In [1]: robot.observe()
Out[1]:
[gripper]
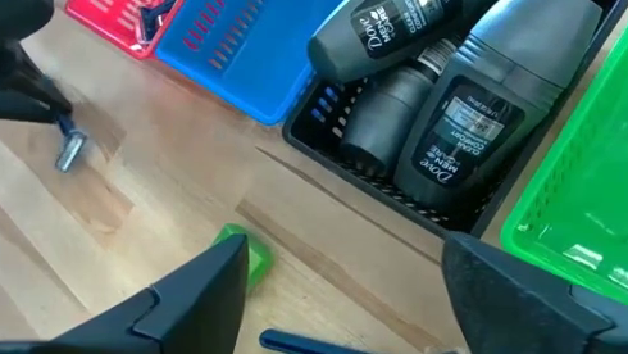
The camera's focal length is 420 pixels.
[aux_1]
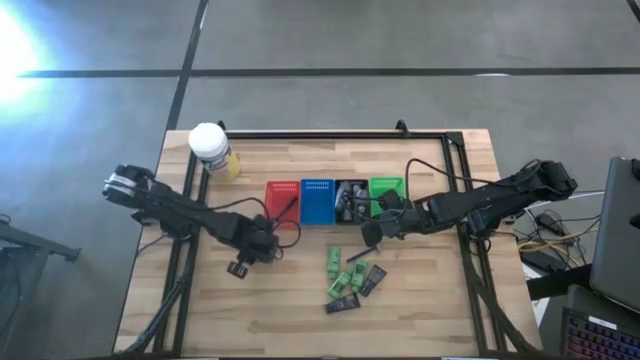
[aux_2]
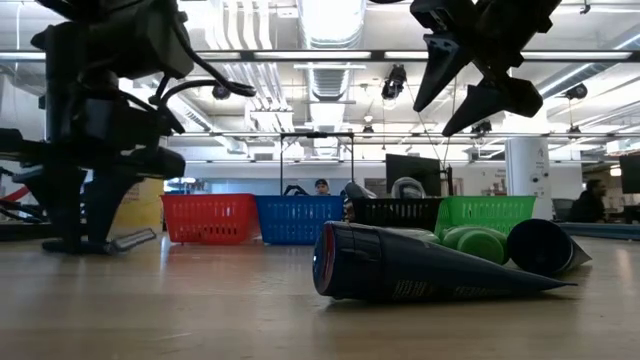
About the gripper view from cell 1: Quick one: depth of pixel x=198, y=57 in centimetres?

Around 29.2 cm.

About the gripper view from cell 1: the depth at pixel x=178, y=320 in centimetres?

Around 6.4 cm.

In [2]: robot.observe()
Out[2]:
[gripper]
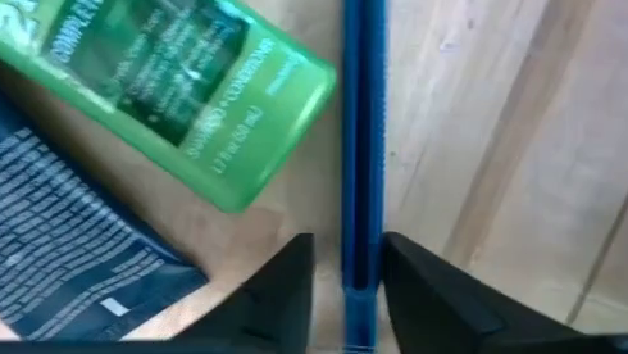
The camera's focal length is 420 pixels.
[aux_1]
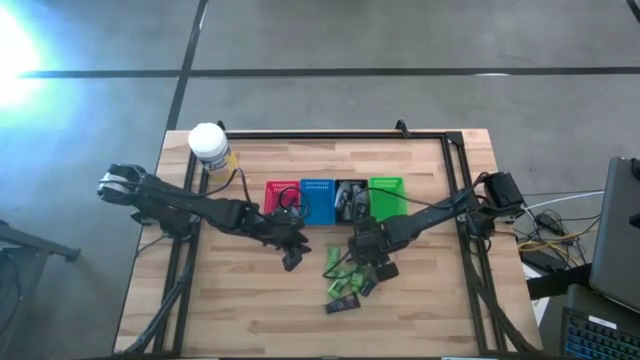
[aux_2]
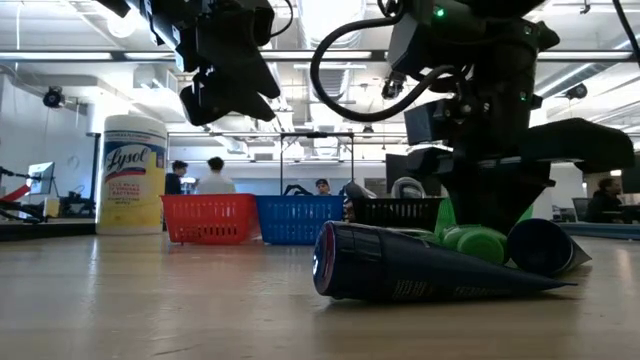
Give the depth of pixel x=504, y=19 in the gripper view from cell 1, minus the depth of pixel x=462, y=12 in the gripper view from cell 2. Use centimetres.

6.6 cm.

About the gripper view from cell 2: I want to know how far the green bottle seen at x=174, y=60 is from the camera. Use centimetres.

Around 6.9 cm.

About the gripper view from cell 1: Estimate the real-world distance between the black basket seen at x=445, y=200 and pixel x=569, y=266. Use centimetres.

Around 6.7 cm.

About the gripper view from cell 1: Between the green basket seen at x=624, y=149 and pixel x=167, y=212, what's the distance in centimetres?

Around 28.6 cm.

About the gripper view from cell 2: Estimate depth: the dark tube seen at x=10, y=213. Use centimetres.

Around 8.0 cm.

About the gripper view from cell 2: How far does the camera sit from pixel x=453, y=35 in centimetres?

Around 9.7 cm.

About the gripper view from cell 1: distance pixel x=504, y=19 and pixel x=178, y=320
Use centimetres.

Around 16.0 cm.

